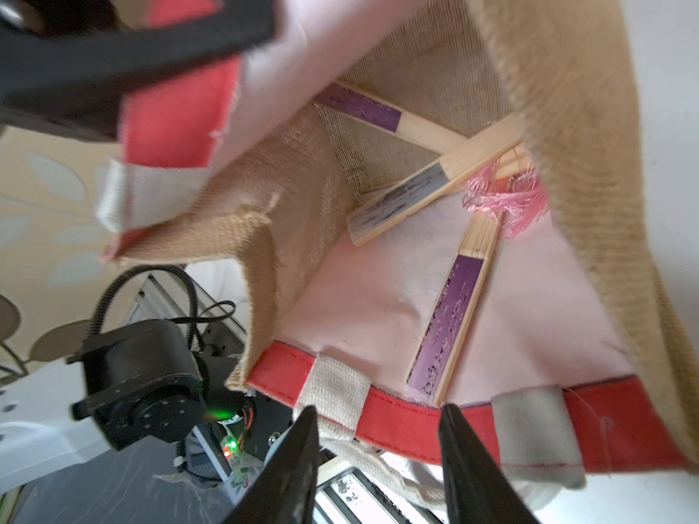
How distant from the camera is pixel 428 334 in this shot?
7.84 inches

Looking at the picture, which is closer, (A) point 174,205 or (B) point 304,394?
(A) point 174,205

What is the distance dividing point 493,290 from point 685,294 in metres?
0.142

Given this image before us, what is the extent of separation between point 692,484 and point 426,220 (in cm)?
24.0

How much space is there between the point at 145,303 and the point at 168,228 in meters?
0.491

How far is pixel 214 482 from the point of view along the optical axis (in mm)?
340

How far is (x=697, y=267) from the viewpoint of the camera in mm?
193

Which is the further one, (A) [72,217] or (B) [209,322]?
(A) [72,217]

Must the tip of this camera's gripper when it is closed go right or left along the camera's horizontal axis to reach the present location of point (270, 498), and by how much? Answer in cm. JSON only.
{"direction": "left", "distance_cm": 2.5}

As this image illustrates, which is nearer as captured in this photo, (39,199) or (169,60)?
(169,60)

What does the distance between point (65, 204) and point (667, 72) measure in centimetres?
72.5

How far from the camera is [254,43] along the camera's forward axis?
9.5 centimetres

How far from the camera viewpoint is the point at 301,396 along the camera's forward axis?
159mm

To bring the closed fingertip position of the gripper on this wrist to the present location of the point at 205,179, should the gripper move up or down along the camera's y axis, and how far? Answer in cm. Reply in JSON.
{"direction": "up", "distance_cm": 8.1}

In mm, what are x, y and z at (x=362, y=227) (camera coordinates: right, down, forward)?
(14, -31, 277)

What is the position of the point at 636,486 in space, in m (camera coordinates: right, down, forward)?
(0.188, 0.137, 0.179)

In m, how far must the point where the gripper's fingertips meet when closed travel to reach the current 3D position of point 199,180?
0.108

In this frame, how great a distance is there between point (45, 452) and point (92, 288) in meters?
0.374

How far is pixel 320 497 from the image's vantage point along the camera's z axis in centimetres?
28.3

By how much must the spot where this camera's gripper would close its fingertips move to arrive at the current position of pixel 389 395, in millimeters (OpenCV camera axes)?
(15, 24, 77)

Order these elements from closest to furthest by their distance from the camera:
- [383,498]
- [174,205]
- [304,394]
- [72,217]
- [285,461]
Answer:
1. [285,461]
2. [174,205]
3. [304,394]
4. [383,498]
5. [72,217]

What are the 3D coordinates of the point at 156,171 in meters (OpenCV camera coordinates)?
(-0.069, -0.030, 0.111)

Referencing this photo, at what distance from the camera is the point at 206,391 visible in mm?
303

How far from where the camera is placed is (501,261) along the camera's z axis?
0.698 ft

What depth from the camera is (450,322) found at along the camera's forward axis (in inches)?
7.82

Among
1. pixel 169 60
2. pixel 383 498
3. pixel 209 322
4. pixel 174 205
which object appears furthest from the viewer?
pixel 209 322

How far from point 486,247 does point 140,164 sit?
214 millimetres
